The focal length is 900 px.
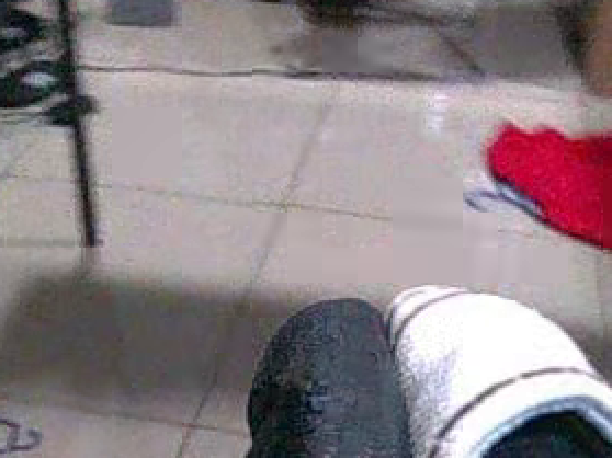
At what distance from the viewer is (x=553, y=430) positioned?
2.72 inches

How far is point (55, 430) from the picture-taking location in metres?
1.159

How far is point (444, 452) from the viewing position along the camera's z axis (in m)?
0.065

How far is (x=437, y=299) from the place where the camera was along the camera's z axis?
0.317ft

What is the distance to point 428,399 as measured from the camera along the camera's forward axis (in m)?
0.074

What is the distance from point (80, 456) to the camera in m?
1.123

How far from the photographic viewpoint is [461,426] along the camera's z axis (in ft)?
0.218

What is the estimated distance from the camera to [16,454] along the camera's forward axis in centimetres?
112.7
